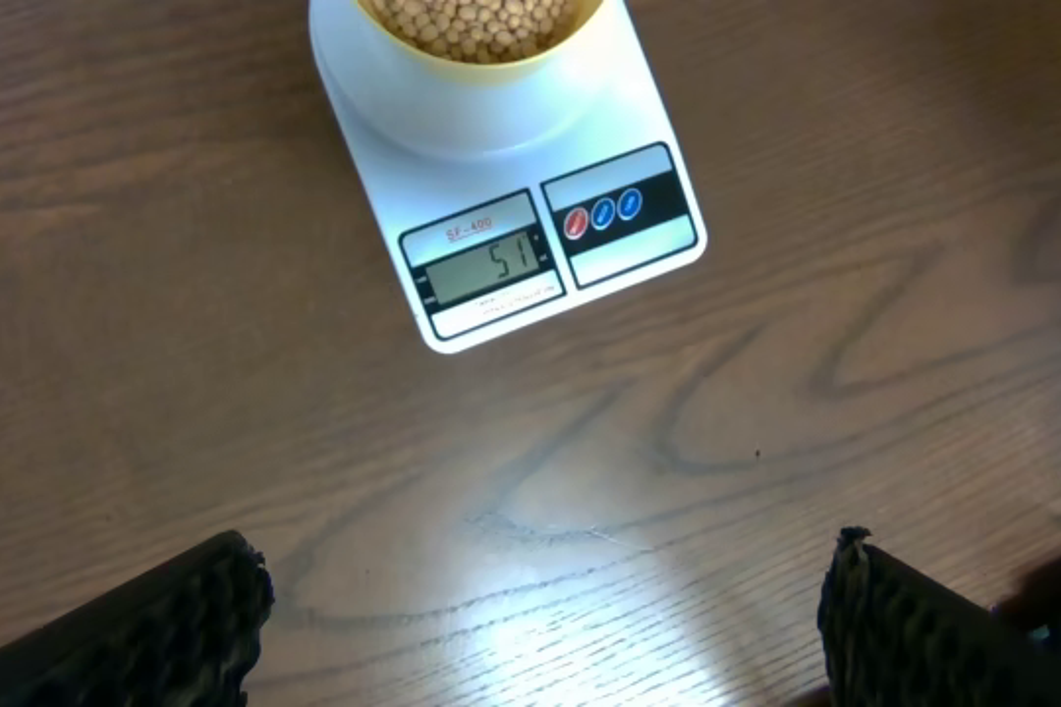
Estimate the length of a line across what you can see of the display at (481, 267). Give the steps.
Real span ≈ 5.1 cm
Edge pixels: (433, 285), (533, 250)
Span in pixels = √((533 − 433)² + (285 − 250)²) = 106 px
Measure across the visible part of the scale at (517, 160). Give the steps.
Real span ≈ 15.0 cm
Edge pixels: (364, 184), (650, 75)
Span in pixels = √((650 − 364)² + (184 − 75)²) = 306 px
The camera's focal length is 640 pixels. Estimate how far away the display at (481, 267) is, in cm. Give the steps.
Depth = focal length × real span / span in pixels = 640 × 5.1 / 106 = 30.8 cm
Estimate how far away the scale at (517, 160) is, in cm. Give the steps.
Depth = focal length × real span / span in pixels = 640 × 15.0 / 306 = 31.4 cm
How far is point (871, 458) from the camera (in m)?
0.348
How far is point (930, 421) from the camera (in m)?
0.352
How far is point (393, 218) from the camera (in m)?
0.301
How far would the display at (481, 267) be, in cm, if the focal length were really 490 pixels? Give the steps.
Depth = focal length × real span / span in pixels = 490 × 5.1 / 106 = 23.6 cm
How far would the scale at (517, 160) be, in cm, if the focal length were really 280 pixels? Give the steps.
Depth = focal length × real span / span in pixels = 280 × 15.0 / 306 = 13.7 cm
